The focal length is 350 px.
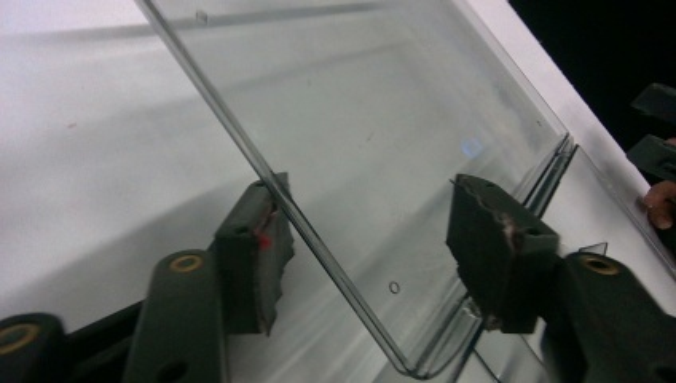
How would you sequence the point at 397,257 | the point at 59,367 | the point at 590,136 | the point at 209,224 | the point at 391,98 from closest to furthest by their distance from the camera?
the point at 59,367 → the point at 209,224 → the point at 397,257 → the point at 391,98 → the point at 590,136

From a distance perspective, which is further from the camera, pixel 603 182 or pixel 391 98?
pixel 603 182

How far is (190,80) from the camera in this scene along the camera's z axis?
5.05 inches

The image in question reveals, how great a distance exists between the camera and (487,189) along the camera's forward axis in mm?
87

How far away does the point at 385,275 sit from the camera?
0.430ft

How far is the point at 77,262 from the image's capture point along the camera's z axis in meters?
0.089

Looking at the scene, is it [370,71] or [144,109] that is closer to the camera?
[144,109]

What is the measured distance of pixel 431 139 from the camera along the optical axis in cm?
19.8

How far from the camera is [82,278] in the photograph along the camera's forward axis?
0.289 feet

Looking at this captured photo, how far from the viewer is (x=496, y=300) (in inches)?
2.87

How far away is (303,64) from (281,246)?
0.109 m

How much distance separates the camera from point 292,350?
0.353ft

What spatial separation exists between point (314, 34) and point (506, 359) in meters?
0.182

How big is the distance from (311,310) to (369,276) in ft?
0.080

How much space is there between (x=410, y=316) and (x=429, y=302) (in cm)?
1.4

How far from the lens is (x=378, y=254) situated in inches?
5.25

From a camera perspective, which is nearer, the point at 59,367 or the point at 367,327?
the point at 59,367

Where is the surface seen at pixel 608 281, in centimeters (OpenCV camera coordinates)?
(4.8, 1.6, 6.0)

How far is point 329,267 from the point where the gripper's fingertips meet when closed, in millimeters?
23

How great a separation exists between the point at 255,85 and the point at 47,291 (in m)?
0.096

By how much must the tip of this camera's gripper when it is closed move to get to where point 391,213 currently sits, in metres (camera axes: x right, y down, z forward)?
(0.014, 0.003, 0.040)

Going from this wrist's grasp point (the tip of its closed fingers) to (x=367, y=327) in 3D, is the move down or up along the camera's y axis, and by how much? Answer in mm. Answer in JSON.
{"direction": "down", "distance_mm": 41}

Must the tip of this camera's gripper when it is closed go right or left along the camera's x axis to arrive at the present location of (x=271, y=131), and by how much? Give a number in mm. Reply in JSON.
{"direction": "left", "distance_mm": 36}

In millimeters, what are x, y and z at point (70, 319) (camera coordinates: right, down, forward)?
(-65, 32, 84)

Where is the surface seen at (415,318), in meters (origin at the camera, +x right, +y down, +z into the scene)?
(0.029, 0.047, 0.127)

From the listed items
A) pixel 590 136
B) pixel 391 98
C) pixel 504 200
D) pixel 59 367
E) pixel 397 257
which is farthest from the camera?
pixel 590 136
